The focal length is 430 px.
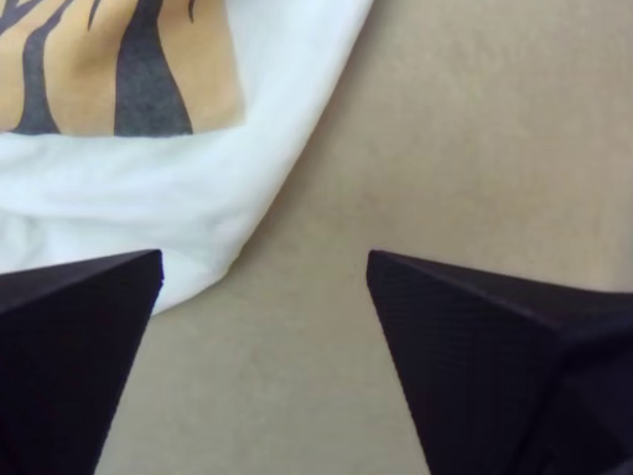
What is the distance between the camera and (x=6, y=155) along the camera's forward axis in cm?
15.5

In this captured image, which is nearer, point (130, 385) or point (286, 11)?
point (286, 11)

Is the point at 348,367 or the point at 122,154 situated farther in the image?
the point at 348,367

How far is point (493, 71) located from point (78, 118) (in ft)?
0.590

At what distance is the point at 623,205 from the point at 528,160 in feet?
0.237

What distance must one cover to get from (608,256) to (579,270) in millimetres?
23

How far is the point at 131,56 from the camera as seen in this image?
0.476ft

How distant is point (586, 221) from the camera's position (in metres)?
0.183

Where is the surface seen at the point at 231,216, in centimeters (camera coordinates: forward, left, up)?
(16.5, 3.3, 0.8)

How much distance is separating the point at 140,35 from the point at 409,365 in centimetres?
15.0

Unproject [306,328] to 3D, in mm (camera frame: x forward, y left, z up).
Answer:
(177, 4, -38)

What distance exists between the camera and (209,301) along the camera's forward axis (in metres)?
0.173

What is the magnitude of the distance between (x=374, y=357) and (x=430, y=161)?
0.285 ft

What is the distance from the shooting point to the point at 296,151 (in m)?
0.164

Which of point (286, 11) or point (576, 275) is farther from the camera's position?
point (576, 275)

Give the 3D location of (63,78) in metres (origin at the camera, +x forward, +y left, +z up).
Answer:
(0.143, 0.103, 0.061)

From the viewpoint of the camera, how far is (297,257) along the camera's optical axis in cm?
17.2

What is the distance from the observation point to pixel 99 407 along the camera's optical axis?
7.7cm

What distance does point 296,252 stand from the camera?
6.76 inches

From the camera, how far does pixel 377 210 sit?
17.2 centimetres

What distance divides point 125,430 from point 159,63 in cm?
17.4
